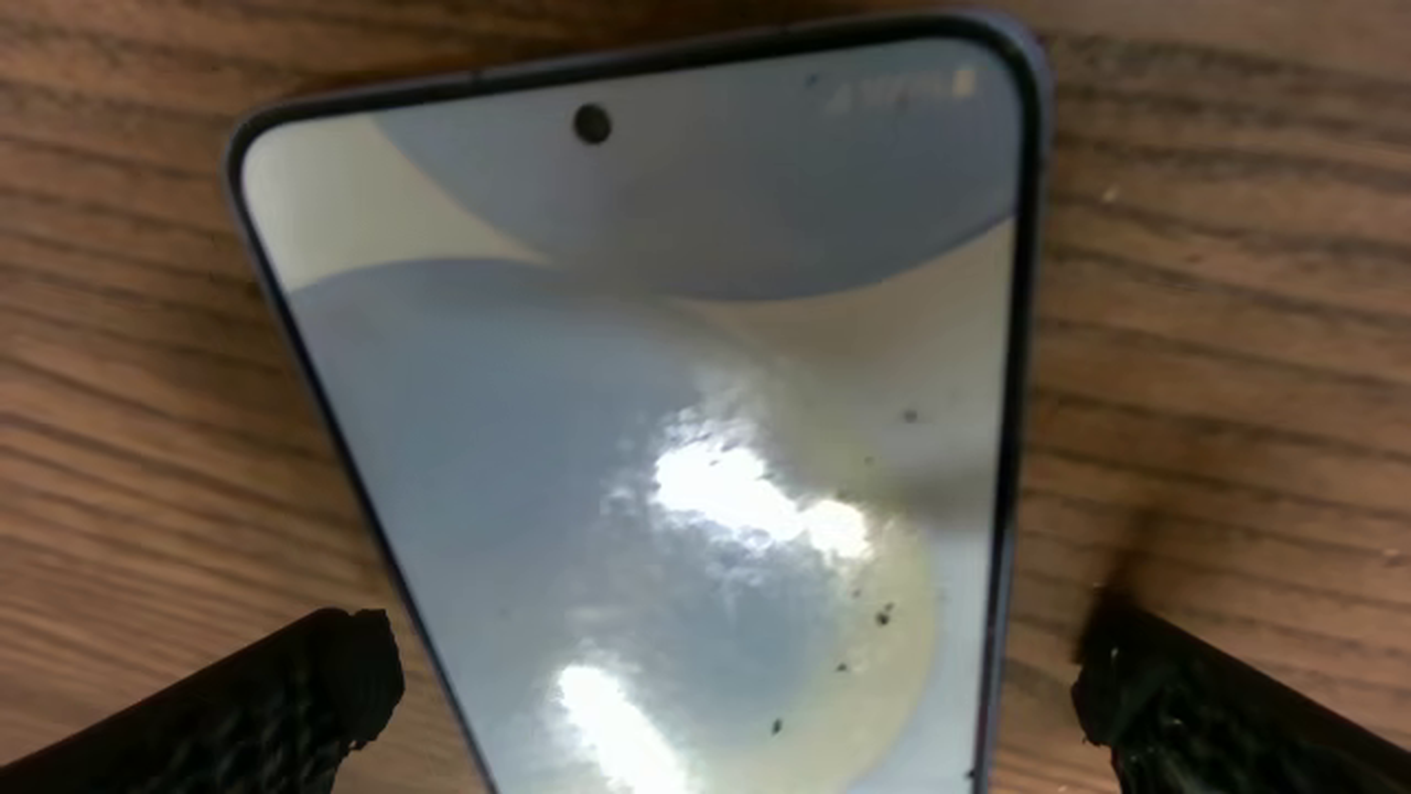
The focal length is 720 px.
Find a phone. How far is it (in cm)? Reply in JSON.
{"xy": [649, 267], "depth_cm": 7.5}
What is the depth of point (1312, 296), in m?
0.07
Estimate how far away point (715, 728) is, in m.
0.11
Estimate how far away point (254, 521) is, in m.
0.10
